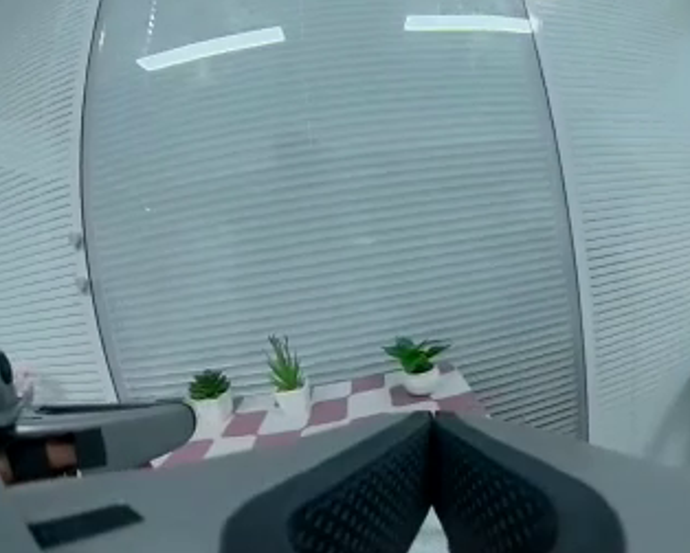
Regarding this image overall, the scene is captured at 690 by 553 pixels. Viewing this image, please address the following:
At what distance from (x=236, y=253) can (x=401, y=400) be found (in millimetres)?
428

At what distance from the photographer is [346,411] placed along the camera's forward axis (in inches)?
20.77

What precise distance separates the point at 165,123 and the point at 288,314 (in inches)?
19.38

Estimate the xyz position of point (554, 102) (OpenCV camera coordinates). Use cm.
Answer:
(45.0, -39.7, 57.9)

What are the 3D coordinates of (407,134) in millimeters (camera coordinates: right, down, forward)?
(119, -291, 637)

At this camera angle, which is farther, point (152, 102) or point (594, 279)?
point (152, 102)

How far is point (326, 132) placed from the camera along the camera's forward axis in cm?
65.4

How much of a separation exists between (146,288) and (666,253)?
1235 millimetres

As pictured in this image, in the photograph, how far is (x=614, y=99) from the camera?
1.849 feet

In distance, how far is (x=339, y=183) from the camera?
25.96 inches

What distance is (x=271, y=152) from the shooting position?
26.28 inches

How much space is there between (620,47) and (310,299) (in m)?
1.003

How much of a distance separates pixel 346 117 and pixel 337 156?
8.6 centimetres

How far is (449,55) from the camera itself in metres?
0.610

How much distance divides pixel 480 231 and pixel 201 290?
23.26 inches

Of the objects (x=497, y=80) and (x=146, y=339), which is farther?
(x=146, y=339)

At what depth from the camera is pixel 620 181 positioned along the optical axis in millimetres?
579

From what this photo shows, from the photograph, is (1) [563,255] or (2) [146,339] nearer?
(1) [563,255]

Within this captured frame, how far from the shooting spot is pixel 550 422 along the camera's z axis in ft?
2.159

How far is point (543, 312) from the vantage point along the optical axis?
637 mm

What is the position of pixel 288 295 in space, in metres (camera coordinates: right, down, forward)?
(-0.113, 0.038, 0.686)
